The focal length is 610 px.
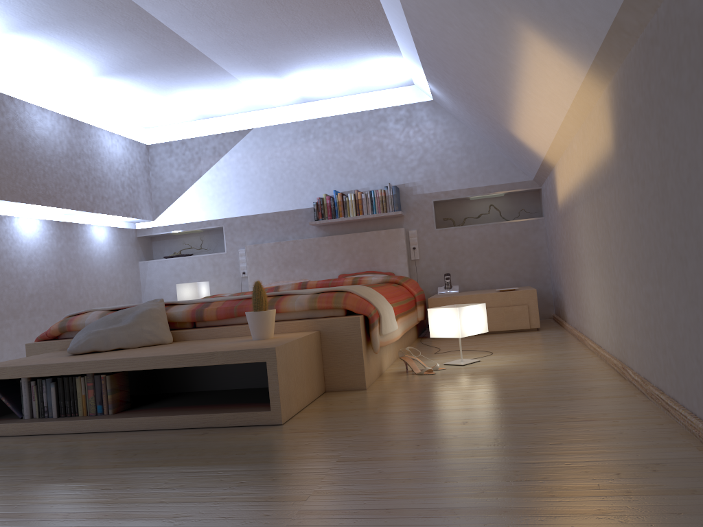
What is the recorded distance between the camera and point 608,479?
147cm

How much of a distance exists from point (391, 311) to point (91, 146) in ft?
11.9

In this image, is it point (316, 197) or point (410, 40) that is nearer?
point (410, 40)

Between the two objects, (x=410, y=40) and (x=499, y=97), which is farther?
(x=410, y=40)

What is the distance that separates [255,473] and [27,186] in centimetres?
395

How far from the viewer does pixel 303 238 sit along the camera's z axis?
6.21m

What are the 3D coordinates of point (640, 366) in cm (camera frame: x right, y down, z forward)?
(115, 41, 242)

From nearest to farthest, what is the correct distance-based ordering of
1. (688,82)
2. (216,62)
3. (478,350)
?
(688,82) < (478,350) < (216,62)

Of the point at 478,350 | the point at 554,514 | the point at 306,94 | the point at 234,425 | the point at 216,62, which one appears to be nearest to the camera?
the point at 554,514

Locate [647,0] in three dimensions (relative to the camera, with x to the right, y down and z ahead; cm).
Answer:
(86, -76, 176)

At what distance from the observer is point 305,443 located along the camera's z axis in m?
2.08

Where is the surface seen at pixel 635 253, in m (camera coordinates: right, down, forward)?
(1.08, -0.04, 2.33)

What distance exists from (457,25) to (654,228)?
1.78 meters

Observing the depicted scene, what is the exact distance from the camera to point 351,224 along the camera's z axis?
6097mm

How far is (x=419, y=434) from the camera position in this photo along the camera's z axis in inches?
80.7

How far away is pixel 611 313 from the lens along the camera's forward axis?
2.92 meters

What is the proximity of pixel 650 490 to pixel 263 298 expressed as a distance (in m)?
1.84

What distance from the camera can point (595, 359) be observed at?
3.22 meters

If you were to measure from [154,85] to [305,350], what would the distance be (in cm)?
352

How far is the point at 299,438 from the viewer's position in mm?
2159

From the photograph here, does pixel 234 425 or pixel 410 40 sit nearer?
pixel 234 425

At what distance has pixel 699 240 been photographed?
161cm

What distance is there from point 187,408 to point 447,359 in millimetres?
1709
